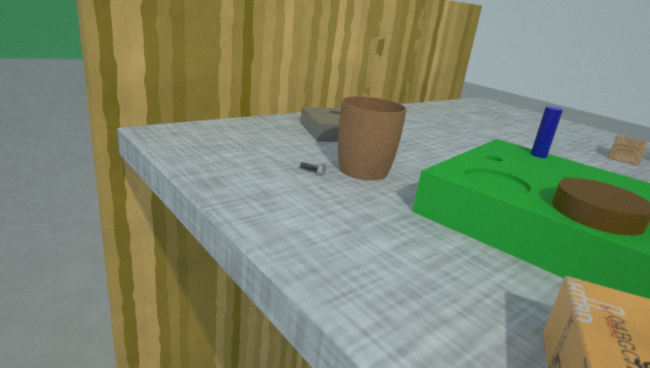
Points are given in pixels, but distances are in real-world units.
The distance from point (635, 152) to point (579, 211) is 332 millimeters.
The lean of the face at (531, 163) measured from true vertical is 90°.
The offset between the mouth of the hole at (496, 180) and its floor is 3 millimeters.
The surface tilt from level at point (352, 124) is 89°.
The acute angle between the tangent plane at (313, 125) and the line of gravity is 1°.
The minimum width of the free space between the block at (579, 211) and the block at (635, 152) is 191 millimeters.
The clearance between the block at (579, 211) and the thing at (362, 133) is 45 millimeters.
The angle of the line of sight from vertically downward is 67°.
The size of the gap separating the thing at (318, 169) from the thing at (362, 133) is 15 millimeters.
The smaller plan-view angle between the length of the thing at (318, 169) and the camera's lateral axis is 23°.
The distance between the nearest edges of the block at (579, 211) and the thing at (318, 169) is 84 millimeters.
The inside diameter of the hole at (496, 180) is 46 millimeters.
